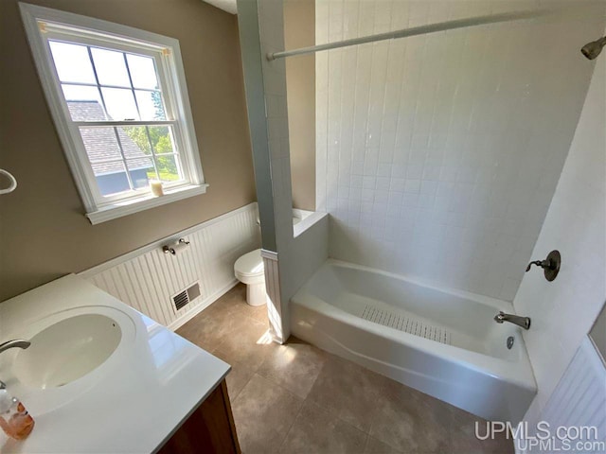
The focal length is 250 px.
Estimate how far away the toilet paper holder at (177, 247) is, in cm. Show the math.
Edge pixels: (163, 253), (189, 241)
True size ≈ 20.5 cm
Size in the image = sqrt((189 - 163)^2 + (253 - 241)^2) = 29 px
Depth = focal length * true size / size in the image = 250 * 20.5 / 29 = 176.7 cm
